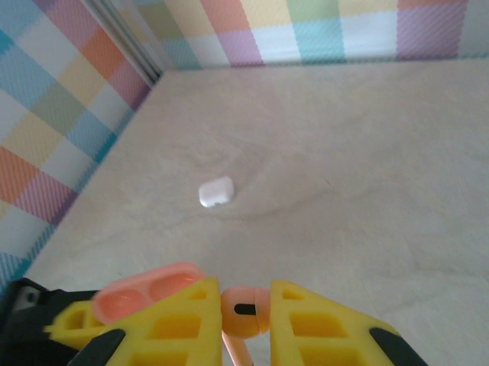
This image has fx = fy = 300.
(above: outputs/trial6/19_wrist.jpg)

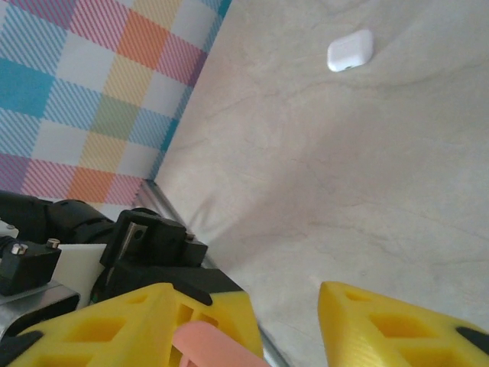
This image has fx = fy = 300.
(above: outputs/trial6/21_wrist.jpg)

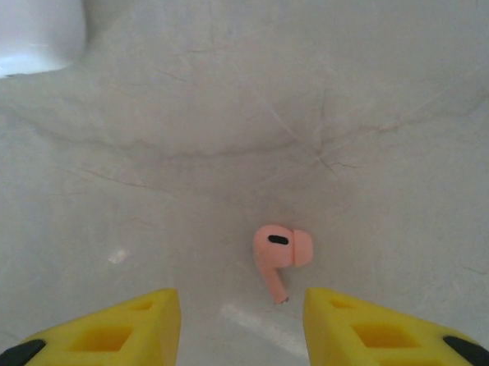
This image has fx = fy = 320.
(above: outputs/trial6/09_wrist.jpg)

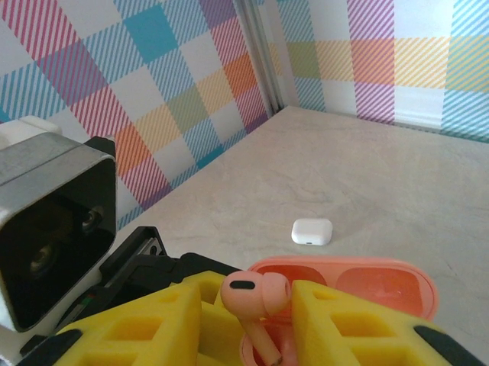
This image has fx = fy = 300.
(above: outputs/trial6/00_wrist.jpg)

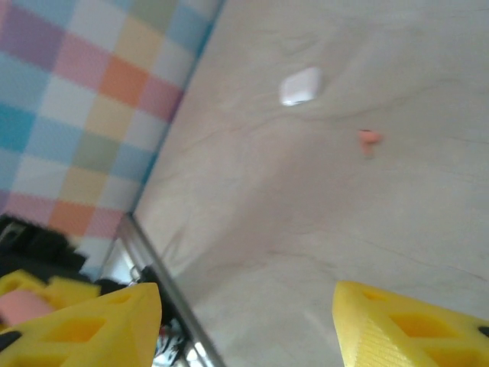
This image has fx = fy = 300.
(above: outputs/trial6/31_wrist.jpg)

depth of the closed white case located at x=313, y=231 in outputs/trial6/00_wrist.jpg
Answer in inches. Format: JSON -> {"result_in": 17.5}
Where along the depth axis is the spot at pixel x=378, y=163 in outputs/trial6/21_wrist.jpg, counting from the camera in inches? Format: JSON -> {"result_in": 14.0}
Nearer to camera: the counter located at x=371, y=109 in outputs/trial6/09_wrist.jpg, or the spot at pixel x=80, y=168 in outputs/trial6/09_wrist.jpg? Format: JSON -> {"result": "counter located at x=371, y=109 in outputs/trial6/09_wrist.jpg"}
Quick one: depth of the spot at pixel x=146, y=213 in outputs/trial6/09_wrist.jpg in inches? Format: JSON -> {"result_in": 5.2}
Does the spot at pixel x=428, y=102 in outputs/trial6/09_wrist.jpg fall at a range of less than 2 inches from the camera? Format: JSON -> {"result": false}
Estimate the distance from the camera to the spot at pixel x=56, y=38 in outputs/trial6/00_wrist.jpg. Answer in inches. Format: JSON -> {"result_in": 20.1}
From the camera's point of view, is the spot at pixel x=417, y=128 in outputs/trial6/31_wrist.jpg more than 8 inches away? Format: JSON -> {"result": true}
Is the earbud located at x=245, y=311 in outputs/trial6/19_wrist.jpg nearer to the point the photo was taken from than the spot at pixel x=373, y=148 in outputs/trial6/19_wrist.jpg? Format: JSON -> {"result": true}
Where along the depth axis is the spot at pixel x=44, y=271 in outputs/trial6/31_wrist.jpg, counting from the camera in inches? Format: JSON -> {"result_in": 7.6}
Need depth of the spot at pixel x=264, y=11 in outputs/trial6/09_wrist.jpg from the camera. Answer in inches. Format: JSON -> {"result_in": 4.4}
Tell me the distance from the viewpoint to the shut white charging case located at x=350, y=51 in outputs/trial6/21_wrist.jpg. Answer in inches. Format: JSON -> {"result_in": 15.1}
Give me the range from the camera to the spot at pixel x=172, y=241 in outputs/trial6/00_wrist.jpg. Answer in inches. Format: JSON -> {"result_in": 21.9}
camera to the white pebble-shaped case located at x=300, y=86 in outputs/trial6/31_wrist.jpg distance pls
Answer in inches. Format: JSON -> {"result_in": 16.1}
